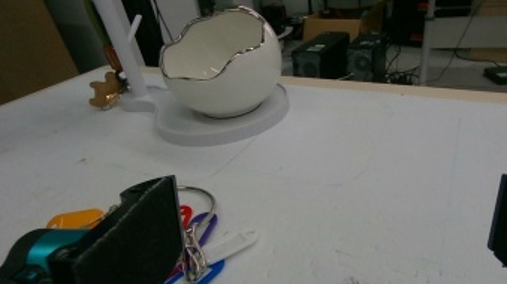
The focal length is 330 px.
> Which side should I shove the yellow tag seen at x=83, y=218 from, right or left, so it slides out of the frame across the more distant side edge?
Left.
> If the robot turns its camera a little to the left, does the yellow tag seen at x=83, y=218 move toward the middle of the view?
Yes.
